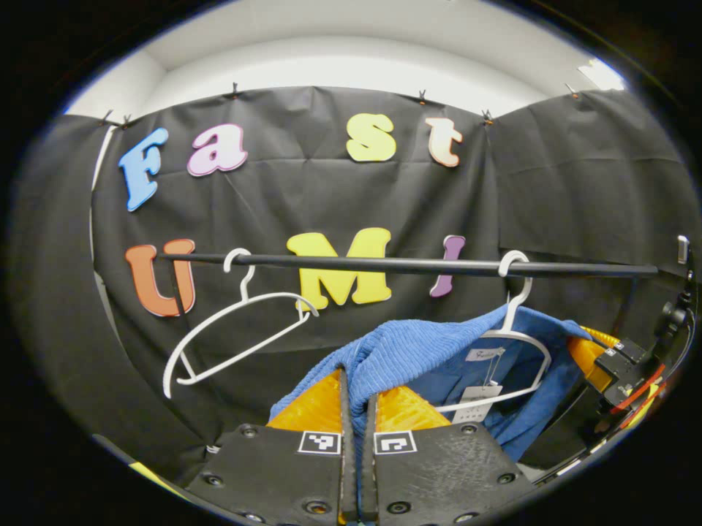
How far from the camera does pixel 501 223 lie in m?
0.847

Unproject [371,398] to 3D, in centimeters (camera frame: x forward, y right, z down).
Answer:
(9.4, 0.9, 7.3)

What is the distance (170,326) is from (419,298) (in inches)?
37.05

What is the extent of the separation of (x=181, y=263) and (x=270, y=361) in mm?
490

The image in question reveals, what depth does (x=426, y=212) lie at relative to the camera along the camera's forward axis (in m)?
0.806

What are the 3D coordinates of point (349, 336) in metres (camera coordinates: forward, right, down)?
(0.793, -0.008, 0.296)

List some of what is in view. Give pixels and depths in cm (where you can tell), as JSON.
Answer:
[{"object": "black rail", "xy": [405, 264], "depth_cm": 21.8}, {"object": "paper tag", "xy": [477, 394]}, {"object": "blue ribbed garment", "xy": [405, 354]}, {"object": "empty white hanger", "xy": [236, 329]}]

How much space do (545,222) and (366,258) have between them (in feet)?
2.584

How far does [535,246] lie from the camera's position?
67.6cm

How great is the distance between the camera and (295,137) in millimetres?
642

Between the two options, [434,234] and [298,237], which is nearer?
[298,237]

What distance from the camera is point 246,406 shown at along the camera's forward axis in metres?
0.759

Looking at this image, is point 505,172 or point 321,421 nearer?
point 321,421

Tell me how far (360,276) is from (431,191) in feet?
1.424

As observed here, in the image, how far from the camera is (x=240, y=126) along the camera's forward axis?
586 mm

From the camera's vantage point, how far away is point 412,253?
813mm

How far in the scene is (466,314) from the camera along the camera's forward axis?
2.923 ft

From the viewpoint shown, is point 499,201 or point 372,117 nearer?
point 372,117
